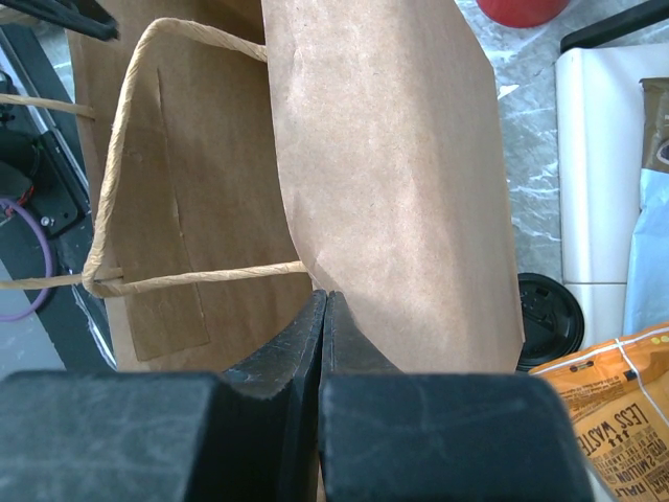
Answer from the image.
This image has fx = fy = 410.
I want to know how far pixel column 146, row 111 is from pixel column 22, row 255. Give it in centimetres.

39.6 centimetres

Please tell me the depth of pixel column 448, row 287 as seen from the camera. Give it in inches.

6.3 inches

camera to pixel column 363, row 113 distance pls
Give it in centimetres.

14.8 centimetres

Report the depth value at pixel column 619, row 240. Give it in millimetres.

381 millimetres

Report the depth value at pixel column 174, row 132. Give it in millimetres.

219 millimetres

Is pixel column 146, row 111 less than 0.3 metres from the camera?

Yes

